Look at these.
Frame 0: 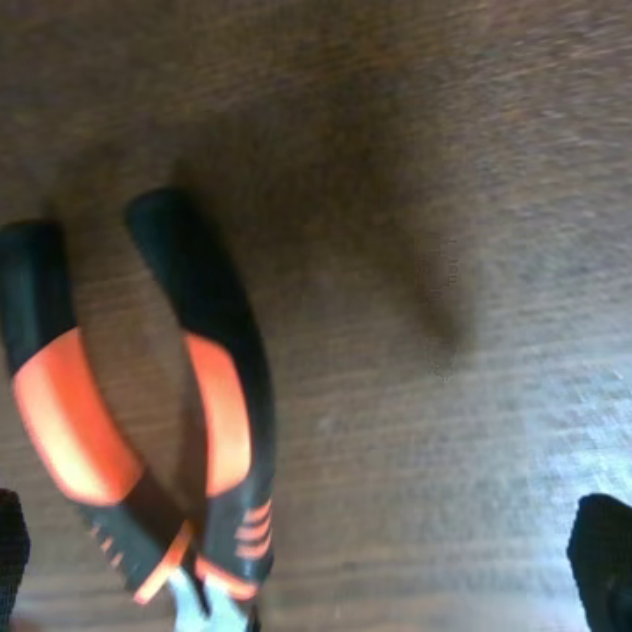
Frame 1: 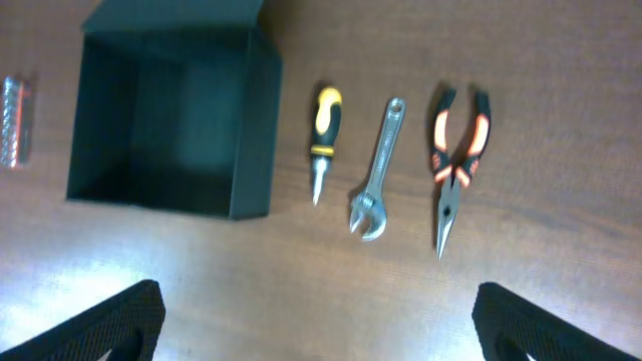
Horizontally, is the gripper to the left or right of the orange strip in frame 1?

left

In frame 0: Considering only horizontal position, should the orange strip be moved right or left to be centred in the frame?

right

